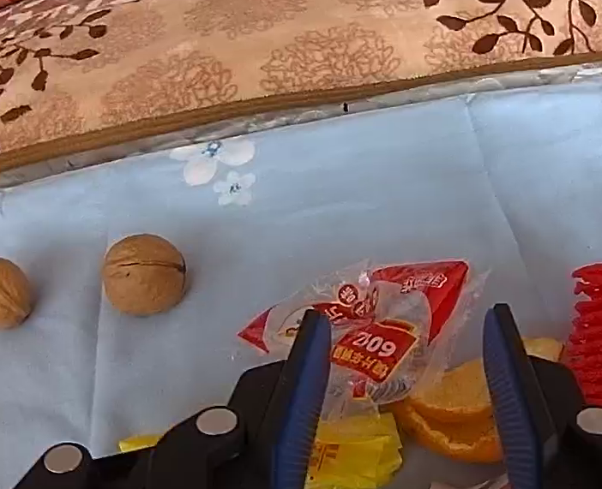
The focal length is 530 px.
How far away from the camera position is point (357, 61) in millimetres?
377

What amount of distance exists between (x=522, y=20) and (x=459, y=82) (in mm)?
79

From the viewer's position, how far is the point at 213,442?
80 millimetres

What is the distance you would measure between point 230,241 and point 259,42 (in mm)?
199

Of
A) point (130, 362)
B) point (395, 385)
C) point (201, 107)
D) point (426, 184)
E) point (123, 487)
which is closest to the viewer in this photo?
point (123, 487)

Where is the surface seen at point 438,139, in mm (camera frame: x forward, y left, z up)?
(279, -75, 58)

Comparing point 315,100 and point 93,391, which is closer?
point 93,391

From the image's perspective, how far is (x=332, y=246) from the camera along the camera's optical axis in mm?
248

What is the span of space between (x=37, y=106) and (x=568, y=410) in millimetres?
415

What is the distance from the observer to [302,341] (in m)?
0.111

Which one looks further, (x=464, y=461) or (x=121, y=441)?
(x=121, y=441)

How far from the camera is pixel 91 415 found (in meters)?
0.204

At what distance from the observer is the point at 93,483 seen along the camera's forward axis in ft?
0.246

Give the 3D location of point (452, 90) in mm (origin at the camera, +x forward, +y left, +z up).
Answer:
(395, -119, 123)

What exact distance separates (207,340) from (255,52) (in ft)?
0.794

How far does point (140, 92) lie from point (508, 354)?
346mm

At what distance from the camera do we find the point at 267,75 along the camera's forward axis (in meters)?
0.375

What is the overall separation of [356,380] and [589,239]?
0.149m

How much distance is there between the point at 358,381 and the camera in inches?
5.90

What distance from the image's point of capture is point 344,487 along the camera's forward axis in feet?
0.535

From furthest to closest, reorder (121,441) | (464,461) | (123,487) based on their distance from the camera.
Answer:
(121,441), (464,461), (123,487)

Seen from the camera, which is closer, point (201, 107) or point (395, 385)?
point (395, 385)

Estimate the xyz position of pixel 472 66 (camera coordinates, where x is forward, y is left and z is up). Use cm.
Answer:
(38.1, -13.2, 14.0)
